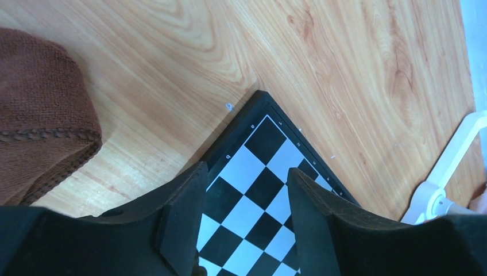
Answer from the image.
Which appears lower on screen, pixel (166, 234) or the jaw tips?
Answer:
pixel (166, 234)
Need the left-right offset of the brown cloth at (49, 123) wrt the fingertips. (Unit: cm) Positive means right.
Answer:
-9.5
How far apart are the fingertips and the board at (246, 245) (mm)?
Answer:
113
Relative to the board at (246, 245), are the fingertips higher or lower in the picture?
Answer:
higher
